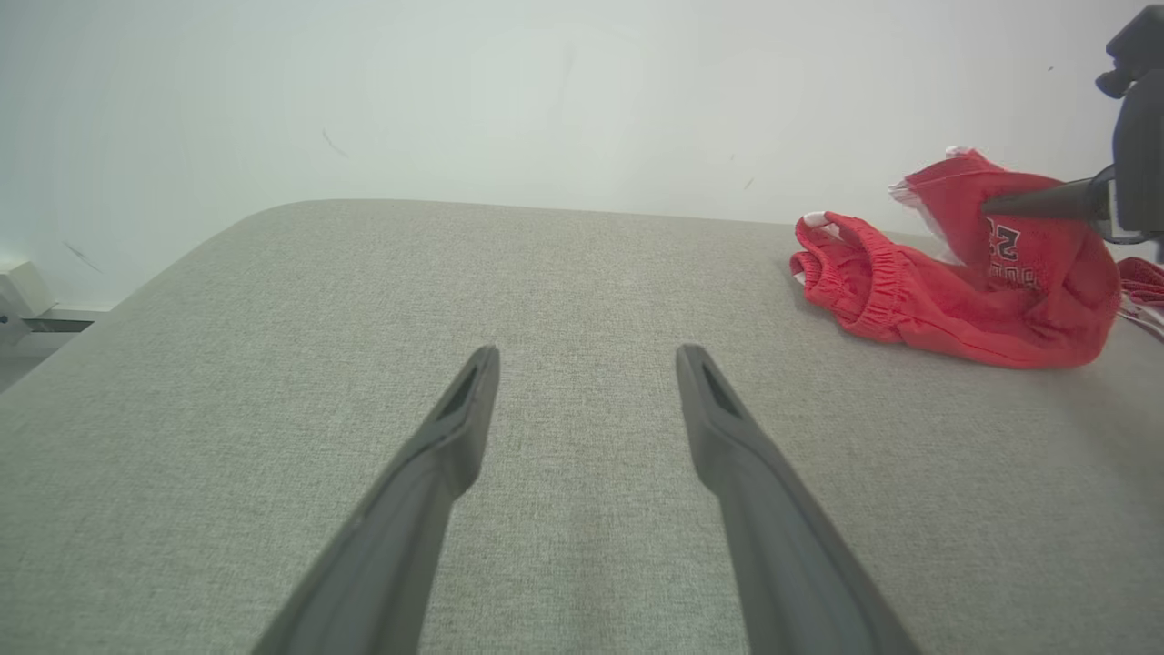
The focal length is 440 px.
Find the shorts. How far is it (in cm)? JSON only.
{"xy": [954, 301], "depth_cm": 28.5}
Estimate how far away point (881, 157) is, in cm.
62.1
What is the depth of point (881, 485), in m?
0.222
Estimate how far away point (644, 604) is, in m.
0.178
